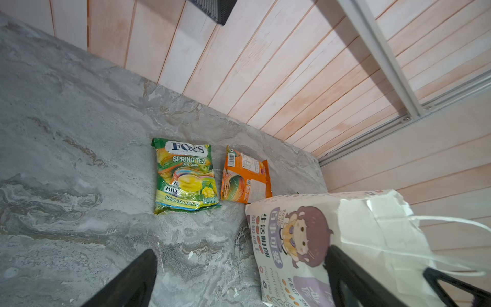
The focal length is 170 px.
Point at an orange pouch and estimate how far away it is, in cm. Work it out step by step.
Pixel: (246, 178)
Edge pixels: (244, 203), (251, 157)
Size in the image = √((251 - 244)² + (203 - 157)²) = 47 px
True size ≈ 11.6 cm
Distance from the camera = focal length · true size / size in the image = 170 · 11.6 / 47 = 42.0 cm
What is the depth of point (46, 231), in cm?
22.6
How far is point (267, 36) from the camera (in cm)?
37.6
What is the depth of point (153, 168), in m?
0.343
